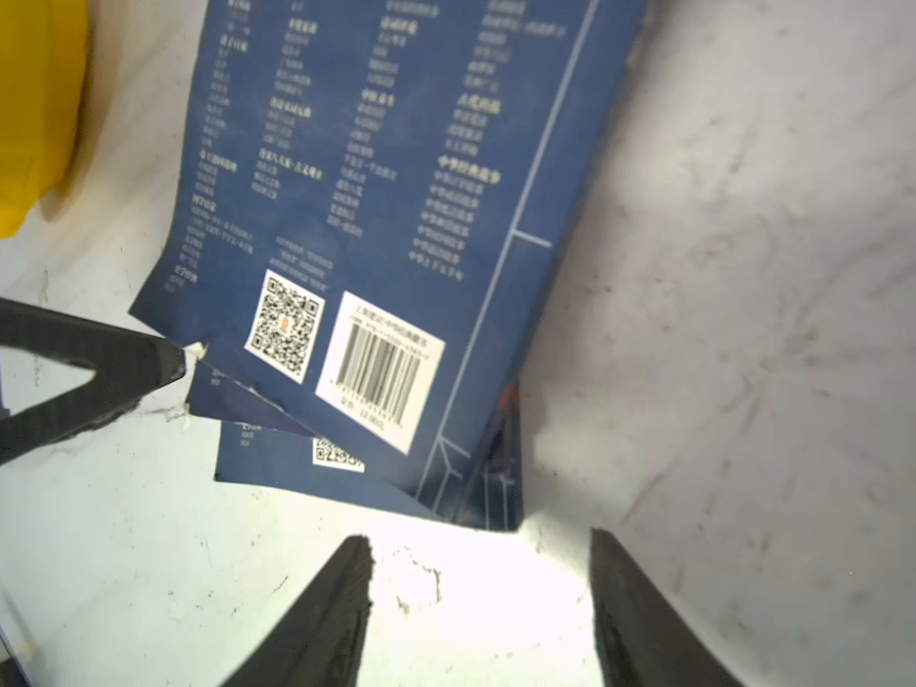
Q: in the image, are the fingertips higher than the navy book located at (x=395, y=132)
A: No
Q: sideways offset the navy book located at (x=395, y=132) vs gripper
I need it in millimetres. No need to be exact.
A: Left: 21 mm
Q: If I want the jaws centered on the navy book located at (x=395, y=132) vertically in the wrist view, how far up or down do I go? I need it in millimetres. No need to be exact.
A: Up: 86 mm
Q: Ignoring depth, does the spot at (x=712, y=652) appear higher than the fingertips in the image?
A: No
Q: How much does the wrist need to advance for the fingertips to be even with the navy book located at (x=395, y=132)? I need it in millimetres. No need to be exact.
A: 59 mm
